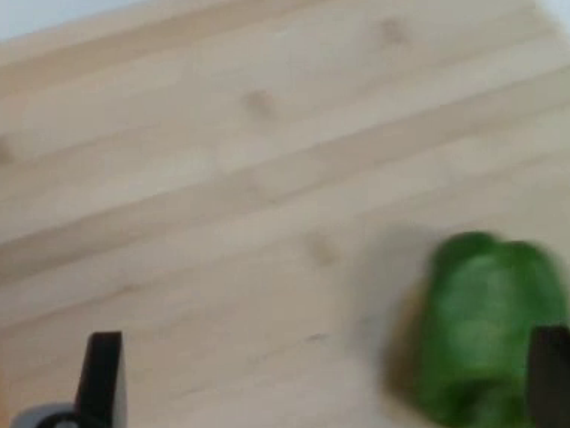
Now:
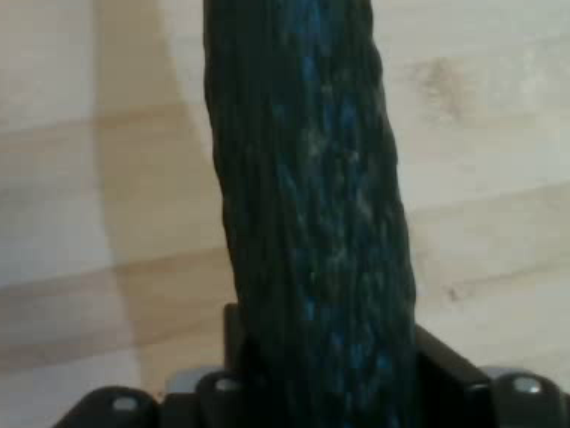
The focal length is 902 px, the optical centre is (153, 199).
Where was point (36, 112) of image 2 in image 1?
[47, 146]
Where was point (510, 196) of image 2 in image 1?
[303, 151]
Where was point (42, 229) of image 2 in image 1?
[57, 202]
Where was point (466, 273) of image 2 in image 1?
[282, 191]
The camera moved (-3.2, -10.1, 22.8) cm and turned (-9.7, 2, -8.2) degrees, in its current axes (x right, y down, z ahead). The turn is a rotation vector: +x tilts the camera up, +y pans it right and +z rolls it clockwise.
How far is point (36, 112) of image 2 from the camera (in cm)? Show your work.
In image 1: (47, 146)
Lens distortion: small
Without the rotation = (47, 146) rotated by (9.7, -2, 8.2) degrees = (32, -28)
Parallax in y = -28 - 112 = -140 px
Pixels from centre = -28 - 199 = -227 px
Depth = (focal length * move down - pixels from centre * move ahead) / parallax = (902 * (-10.1) - (-227) * 22.8) / (-140) = (-9110.2 - (-5175.6)) / (-140) = -3934.6 / (-140) = 28.1 cm
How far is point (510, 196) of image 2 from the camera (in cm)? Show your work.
In image 1: (303, 151)
Lens distortion: small
Without the rotation = (303, 151) rotated by (9.7, -2, 8.2) degrees = (290, 16)
Parallax in x = 290 - 510 = -220 px
Pixels from centre = 290 - 153 = 137 px
Depth = (focal length * move right - pixels from centre * move ahead) / parallax = (902 * (-3.2) - 137 * 22.8) / (-220) = (-2886.4 - 3123.6) / (-220) = -6010 / (-220) = 27.3 cm
